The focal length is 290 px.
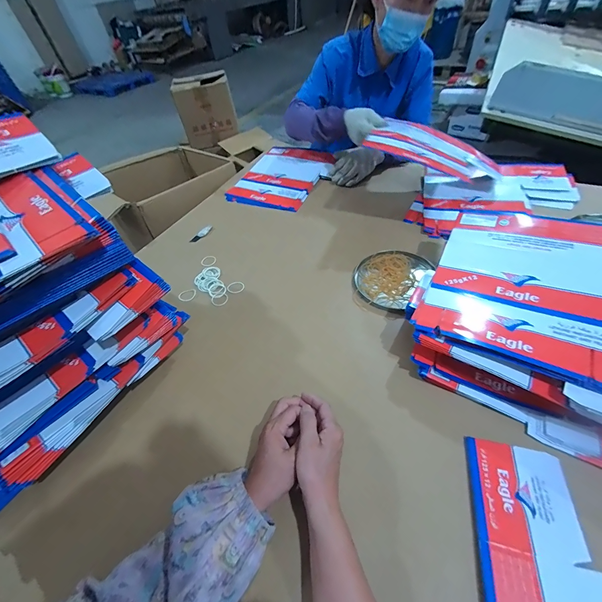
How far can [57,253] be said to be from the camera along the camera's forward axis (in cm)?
29.6

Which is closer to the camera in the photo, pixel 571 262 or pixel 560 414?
pixel 560 414

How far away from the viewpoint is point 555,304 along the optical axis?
1.367 ft

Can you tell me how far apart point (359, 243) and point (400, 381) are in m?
0.340

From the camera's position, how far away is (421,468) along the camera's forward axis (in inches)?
14.99

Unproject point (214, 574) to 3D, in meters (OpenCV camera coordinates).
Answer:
(-0.086, 0.271, 0.287)

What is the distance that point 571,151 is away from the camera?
70.39 inches

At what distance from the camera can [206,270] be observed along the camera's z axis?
2.204 feet

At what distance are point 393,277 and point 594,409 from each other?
354 millimetres

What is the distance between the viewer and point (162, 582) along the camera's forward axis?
284mm

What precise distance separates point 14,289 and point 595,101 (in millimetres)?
2141

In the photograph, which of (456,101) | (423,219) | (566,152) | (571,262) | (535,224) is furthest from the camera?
(456,101)

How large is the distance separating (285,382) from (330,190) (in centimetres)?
55.6

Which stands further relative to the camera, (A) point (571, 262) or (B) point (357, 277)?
(B) point (357, 277)

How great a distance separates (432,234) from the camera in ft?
2.253

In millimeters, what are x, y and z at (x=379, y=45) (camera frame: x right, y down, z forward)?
(221, -717, 813)

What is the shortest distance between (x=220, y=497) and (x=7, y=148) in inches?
21.32

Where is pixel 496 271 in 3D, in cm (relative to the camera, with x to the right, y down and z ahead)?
(31.6, -4.8, 46.9)

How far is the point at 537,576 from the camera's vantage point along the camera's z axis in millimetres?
304

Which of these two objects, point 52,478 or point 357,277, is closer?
point 52,478

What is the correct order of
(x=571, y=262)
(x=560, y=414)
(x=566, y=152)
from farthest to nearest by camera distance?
(x=566, y=152)
(x=571, y=262)
(x=560, y=414)

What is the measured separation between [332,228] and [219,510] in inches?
23.92

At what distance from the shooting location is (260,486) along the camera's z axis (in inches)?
13.54
